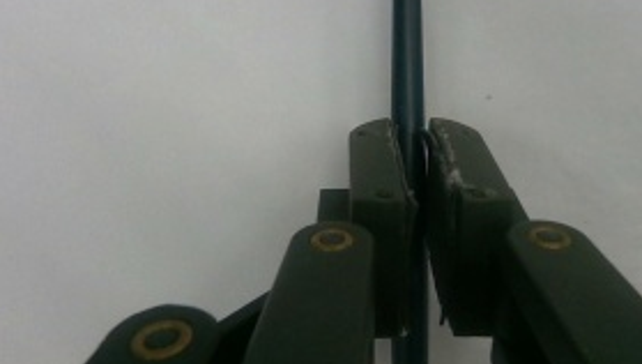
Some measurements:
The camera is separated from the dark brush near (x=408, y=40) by 4.0 in.
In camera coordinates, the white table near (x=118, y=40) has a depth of 4.9 in.
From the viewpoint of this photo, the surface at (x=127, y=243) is 4.7 in away.
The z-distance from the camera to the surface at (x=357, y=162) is 3.4 in.
